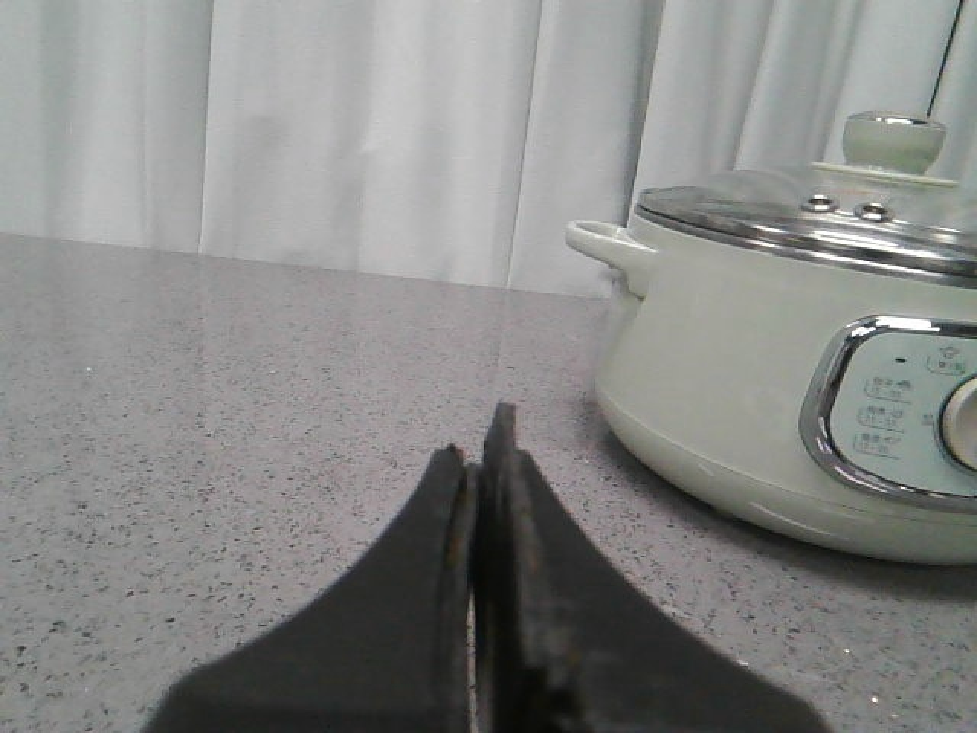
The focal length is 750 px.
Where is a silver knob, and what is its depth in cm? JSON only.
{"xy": [890, 141], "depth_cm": 36.7}
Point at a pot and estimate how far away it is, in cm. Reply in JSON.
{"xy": [788, 367], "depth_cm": 30.8}
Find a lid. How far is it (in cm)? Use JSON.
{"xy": [873, 214], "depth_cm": 31.3}
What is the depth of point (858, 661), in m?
0.27
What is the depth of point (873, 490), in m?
0.30
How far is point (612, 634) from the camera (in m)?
0.07
